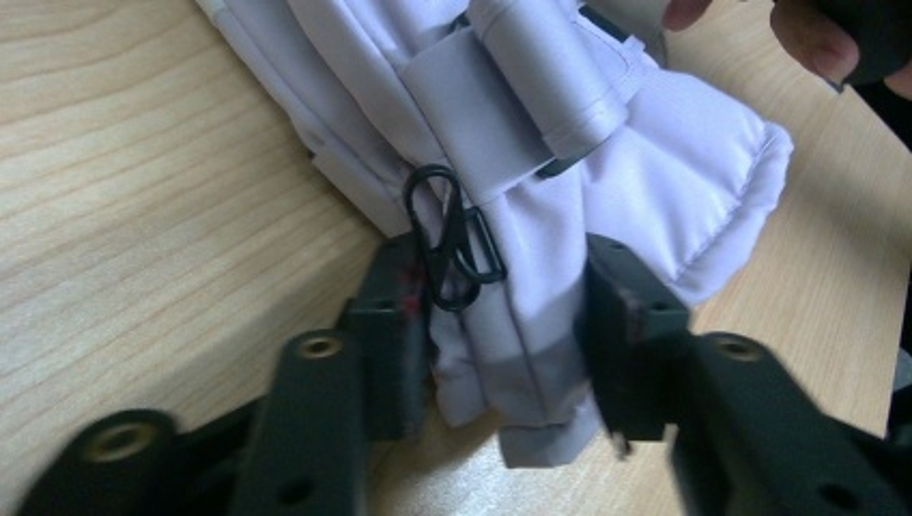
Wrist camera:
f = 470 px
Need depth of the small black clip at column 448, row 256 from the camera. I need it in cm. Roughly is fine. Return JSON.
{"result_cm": 9}
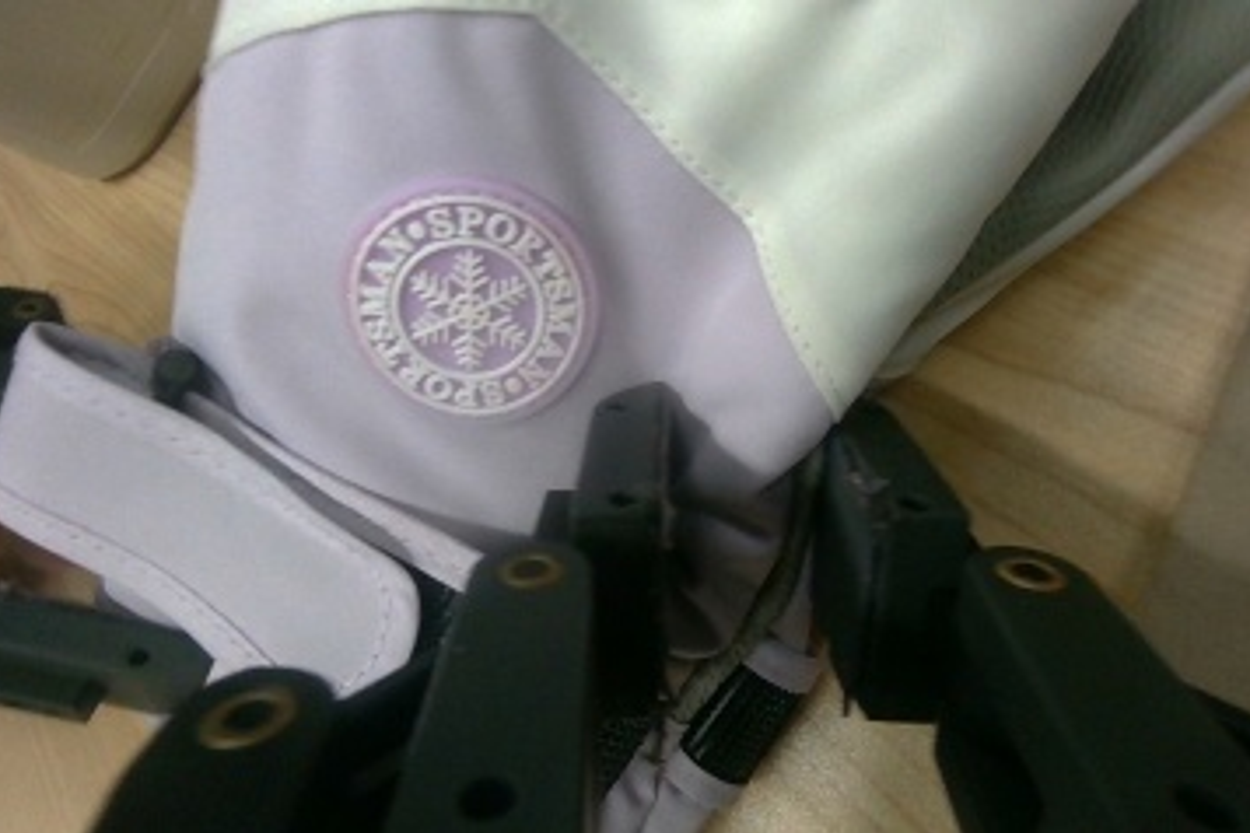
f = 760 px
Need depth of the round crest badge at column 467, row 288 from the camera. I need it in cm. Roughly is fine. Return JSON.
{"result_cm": 9}
